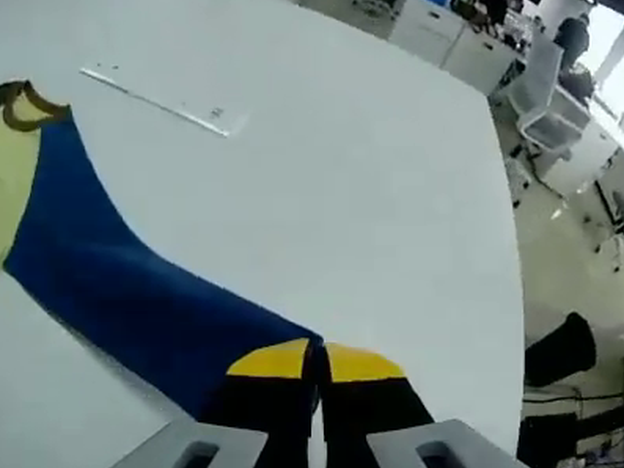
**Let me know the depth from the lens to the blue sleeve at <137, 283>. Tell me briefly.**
About 0.255 m.

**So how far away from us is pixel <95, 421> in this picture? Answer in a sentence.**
I'd estimate 0.187 m.

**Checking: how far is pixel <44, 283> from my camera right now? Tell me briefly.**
Roughly 0.227 m from the viewpoint.

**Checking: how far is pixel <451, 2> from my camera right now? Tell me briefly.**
1.653 m, roughly.

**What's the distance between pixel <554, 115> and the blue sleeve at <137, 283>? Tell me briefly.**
Roughly 2.036 m in a straight line.

